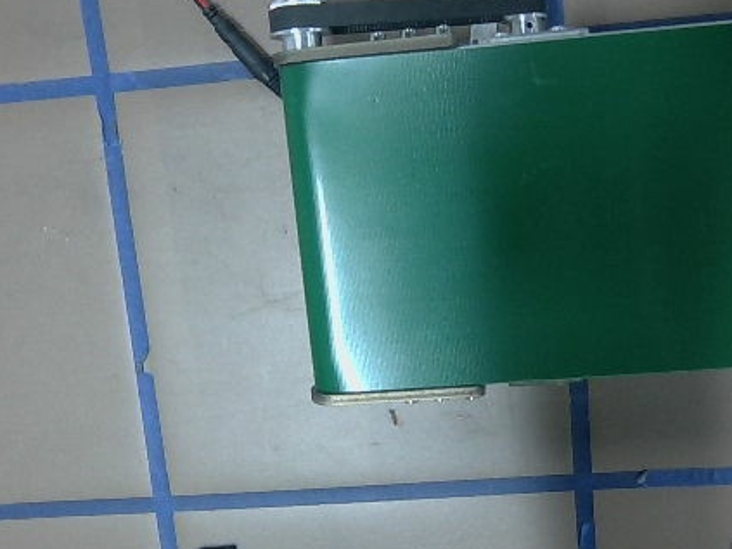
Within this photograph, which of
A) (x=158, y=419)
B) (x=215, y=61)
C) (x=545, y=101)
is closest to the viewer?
(x=545, y=101)

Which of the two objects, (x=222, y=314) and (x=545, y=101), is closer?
(x=545, y=101)

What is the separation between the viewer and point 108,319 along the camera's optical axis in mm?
452

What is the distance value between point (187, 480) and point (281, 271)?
13.3cm

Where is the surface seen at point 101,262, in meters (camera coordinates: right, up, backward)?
(-0.144, 0.007, -0.447)

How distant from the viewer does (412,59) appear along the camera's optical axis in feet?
1.126

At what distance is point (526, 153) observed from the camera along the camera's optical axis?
1.148 ft

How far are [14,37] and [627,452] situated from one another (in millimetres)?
399

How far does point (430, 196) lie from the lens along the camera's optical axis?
35.7 centimetres

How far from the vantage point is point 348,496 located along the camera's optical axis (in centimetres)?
45.8

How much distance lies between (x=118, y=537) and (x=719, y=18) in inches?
17.18

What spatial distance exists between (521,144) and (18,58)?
0.271 metres

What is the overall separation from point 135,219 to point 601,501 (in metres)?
0.302

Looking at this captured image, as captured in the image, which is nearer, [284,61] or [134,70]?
[284,61]

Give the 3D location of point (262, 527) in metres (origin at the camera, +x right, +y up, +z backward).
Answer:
(-0.059, -0.145, -0.465)

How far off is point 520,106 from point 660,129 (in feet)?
0.202

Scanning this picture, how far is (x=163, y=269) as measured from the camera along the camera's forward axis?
445 millimetres

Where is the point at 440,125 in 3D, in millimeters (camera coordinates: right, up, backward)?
(33, 65, -350)

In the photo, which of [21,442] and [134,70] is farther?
[21,442]

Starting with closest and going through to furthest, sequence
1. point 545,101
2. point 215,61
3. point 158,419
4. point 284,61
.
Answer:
point 545,101
point 284,61
point 215,61
point 158,419

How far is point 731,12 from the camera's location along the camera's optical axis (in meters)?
0.403

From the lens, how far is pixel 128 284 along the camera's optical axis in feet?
1.469

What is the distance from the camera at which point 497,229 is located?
14.08 inches
